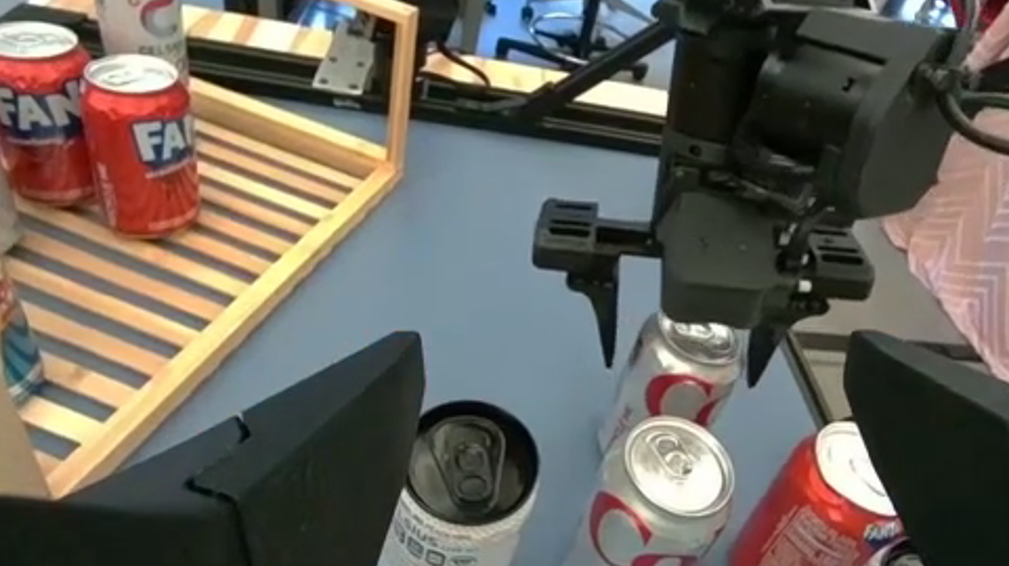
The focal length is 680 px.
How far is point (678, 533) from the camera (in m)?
0.313
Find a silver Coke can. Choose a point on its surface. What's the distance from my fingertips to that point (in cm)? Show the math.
Where the fingertips would meet: at (636, 359), depth ≈ 11.0 cm
Silver Coke can: at (680, 374), depth ≈ 38.2 cm
Forward = object depth - fingertip depth = 38.2 - 11.0 = 27.2 cm
Right of the fingertips ≈ 5.0 cm
Down from the fingertips ≈ 5.6 cm
Straight-line distance = √(forward² + right² + down²) = √(27.2² + 5.0² + 5.6²) = 28.2 cm
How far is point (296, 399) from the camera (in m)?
0.079
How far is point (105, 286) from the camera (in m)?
0.462
